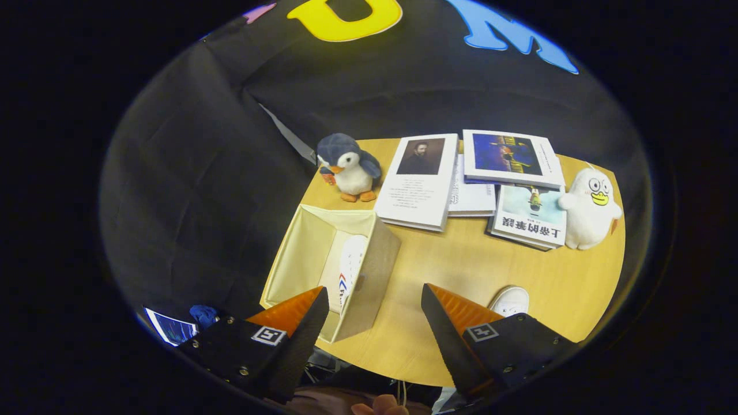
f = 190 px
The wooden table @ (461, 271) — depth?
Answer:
353 millimetres
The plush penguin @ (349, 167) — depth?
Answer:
423 millimetres
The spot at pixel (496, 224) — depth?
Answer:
303 millimetres
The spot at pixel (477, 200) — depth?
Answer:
344 millimetres
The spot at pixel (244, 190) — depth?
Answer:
759 millimetres
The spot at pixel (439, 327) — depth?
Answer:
100 millimetres
